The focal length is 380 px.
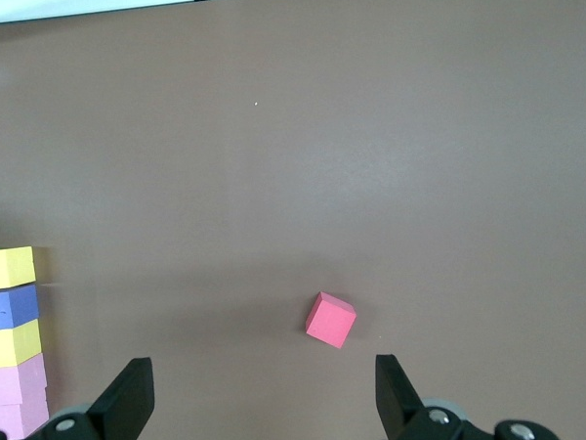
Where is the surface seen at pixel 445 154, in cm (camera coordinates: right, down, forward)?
(25.3, -10.9, 62.7)

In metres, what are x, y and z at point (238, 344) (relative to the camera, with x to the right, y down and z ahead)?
(-0.094, 0.216, 0.651)

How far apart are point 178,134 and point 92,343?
0.400 meters

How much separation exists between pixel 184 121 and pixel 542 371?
0.739 metres

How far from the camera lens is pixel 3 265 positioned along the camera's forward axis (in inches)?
23.46

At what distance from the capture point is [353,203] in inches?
25.05

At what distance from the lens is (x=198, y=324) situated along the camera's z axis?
65.3 centimetres

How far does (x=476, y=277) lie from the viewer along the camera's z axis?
2.073 feet

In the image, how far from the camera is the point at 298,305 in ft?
2.117

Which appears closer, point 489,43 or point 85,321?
point 489,43

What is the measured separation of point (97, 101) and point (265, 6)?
328mm

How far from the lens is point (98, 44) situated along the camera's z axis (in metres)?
0.643

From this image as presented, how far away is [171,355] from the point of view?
0.656 metres

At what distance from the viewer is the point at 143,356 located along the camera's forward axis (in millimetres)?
658

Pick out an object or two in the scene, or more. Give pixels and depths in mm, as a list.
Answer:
- column (9, 331): 598 mm

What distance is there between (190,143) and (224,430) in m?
0.505
